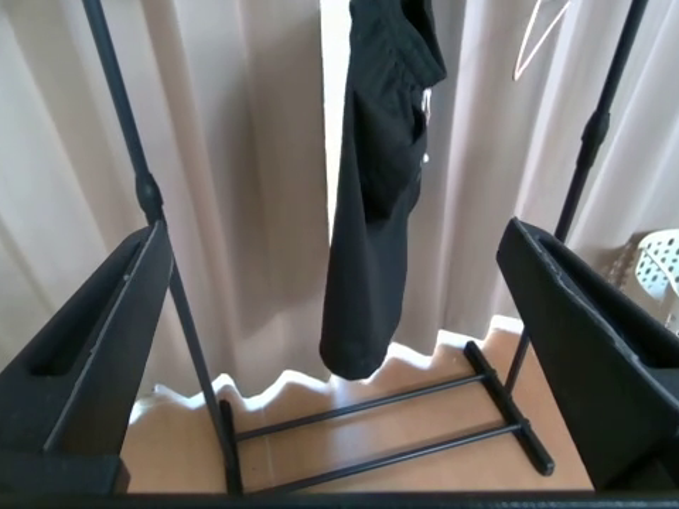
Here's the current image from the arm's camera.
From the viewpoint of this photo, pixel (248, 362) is 121.7 cm away.
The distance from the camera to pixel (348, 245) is 56.5 cm.
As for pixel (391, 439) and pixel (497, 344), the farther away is pixel (497, 344).
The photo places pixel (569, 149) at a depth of 113.9 cm.
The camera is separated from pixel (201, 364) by 89.2 cm.
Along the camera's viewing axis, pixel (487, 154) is 107.9 cm out.
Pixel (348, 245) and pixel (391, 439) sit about 84.6 cm from each other.
